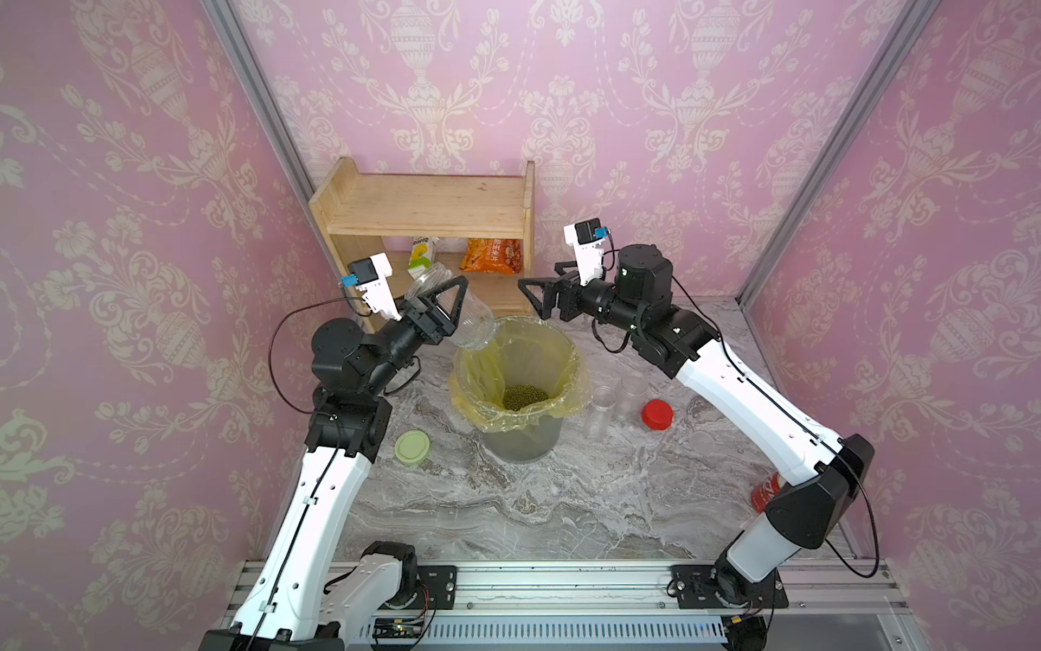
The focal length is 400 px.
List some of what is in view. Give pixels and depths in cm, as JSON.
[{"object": "mesh trash bin", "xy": [532, 441], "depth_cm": 82.1}]
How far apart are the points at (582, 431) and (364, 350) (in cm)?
61.4
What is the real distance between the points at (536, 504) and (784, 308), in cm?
83.2
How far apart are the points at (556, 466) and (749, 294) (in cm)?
80.5
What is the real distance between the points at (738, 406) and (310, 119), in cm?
98.1
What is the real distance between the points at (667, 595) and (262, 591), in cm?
65.9
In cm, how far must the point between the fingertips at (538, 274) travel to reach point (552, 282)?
10.6
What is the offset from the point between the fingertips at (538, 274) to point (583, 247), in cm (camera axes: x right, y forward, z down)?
6.5, -8.9, -2.5
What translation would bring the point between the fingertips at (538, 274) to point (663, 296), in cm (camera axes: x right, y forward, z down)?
16.1, -15.2, 5.3
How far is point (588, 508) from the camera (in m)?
0.84
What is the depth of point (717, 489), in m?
0.87
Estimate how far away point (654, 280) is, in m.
0.50
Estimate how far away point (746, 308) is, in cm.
127.0
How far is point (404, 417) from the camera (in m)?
0.98
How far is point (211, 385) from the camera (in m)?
0.71
